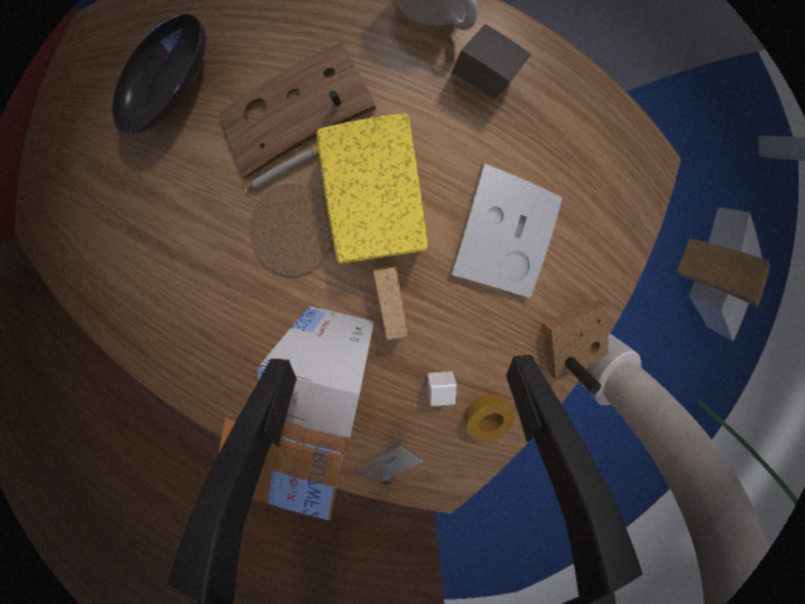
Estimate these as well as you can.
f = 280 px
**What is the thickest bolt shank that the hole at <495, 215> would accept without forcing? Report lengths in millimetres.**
17mm.

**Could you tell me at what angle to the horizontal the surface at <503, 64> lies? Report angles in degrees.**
0°.

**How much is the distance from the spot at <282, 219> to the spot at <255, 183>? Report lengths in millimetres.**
46mm.

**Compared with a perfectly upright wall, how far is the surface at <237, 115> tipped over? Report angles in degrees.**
89°.

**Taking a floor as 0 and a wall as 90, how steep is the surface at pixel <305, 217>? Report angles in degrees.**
0°.

